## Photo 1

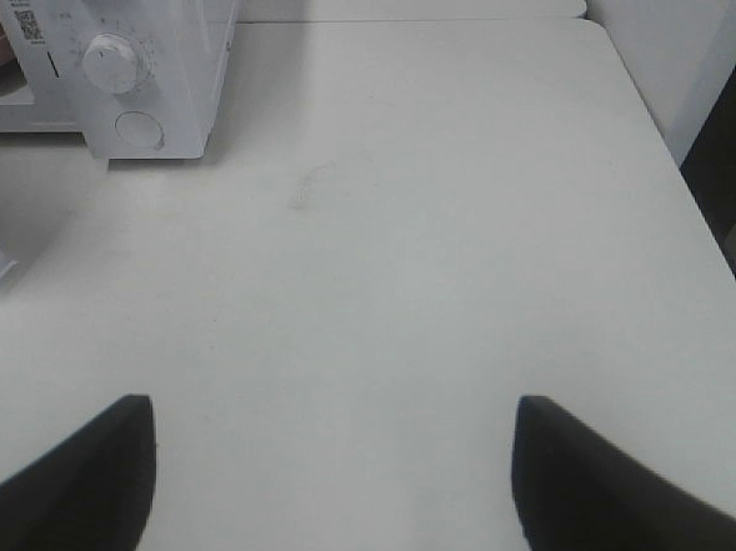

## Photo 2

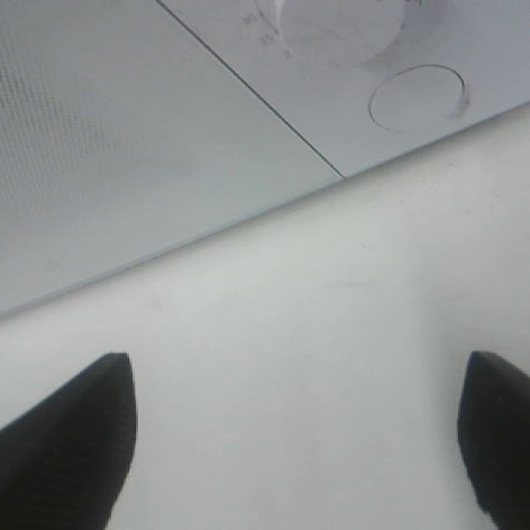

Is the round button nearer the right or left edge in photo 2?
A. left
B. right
B
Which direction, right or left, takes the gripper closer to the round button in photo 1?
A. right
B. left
B
